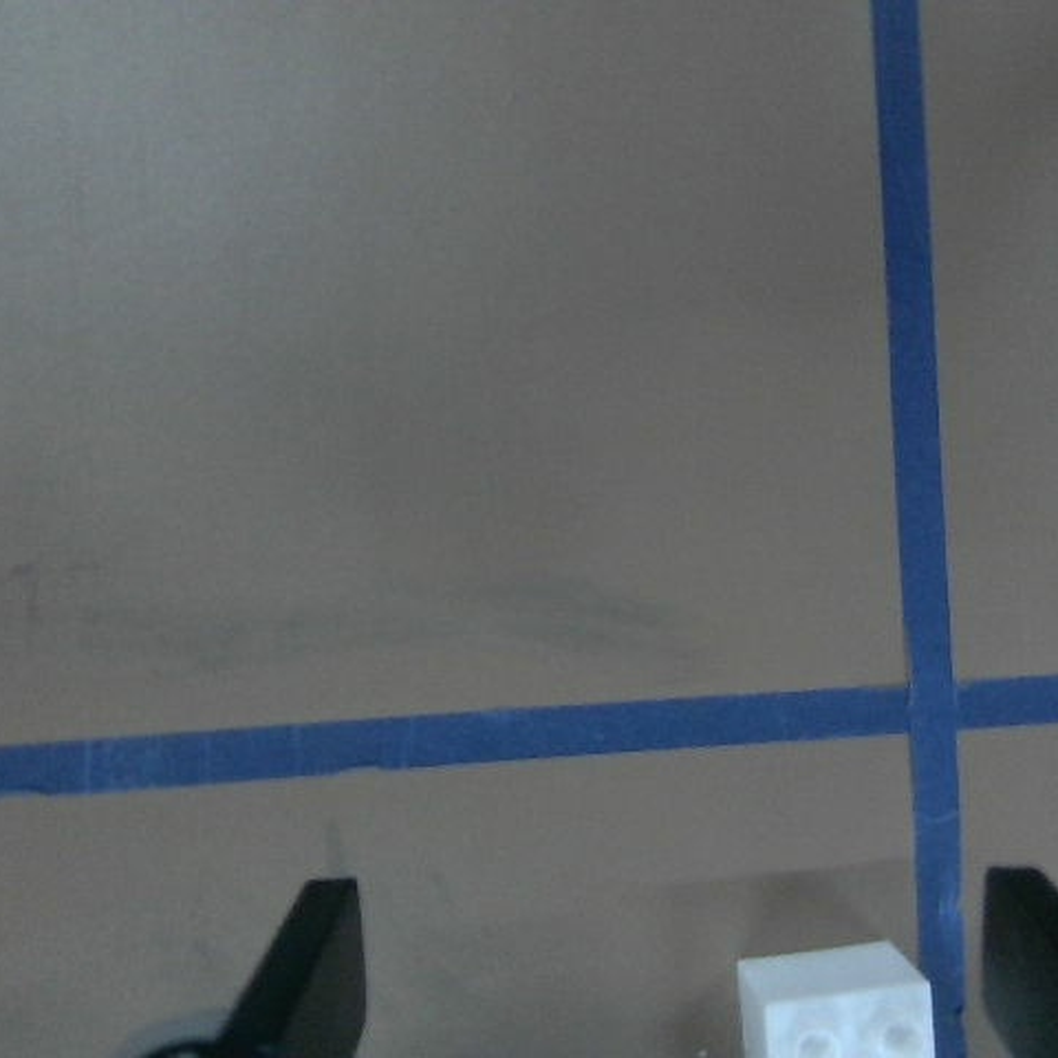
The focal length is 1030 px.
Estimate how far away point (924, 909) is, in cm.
20.8
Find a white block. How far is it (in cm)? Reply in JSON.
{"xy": [838, 1001], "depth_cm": 18.5}
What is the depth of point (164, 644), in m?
0.187
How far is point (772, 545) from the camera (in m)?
0.204
